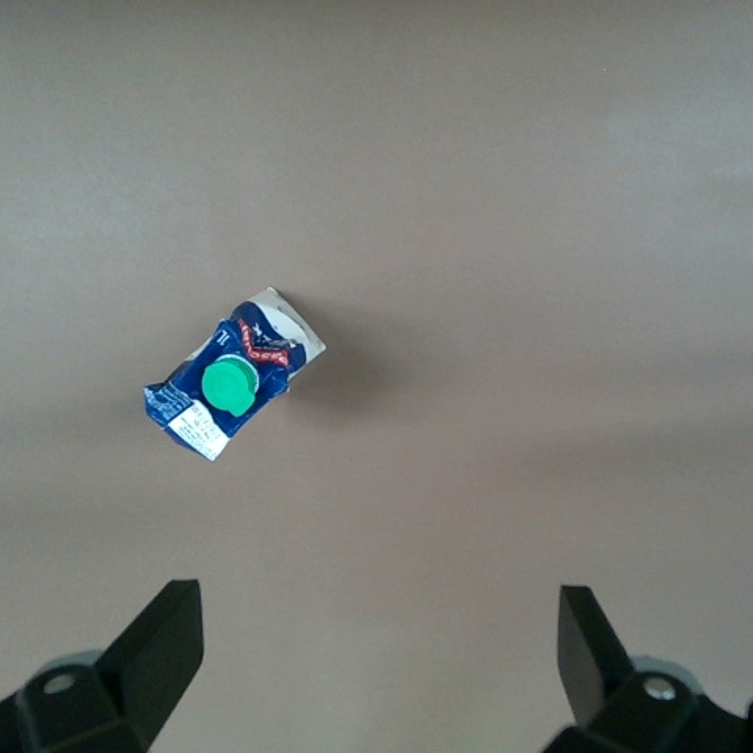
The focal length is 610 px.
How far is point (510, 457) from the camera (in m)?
0.587
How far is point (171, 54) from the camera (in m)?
0.507
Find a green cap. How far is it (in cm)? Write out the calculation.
Position in the image: (228, 377)
Edge pixels: (219, 409), (241, 358)
Span in pixels = √((241 − 219)² + (409 − 358)²) = 56 px
Physical span ≈ 3.4 cm
Depth = focal length × physical span / span in pixels = 610 × 3.4 / 56 = 37.0 cm
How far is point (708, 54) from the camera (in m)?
0.521
